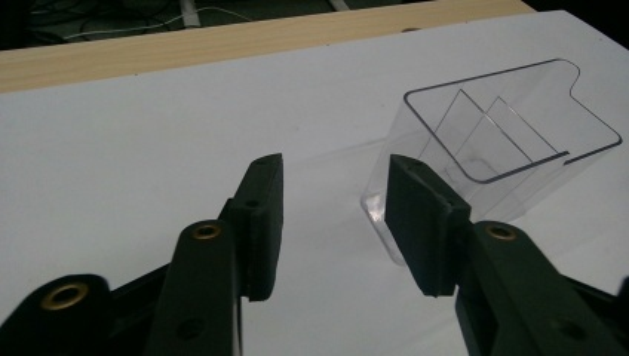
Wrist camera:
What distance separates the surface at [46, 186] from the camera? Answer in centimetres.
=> 22.4 cm
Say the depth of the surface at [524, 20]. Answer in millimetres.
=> 453 mm
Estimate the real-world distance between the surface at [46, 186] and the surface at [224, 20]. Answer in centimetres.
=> 147.4 cm
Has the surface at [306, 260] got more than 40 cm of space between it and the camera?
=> nope
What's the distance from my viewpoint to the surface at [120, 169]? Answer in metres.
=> 0.238 m
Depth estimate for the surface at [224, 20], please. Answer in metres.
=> 1.481 m
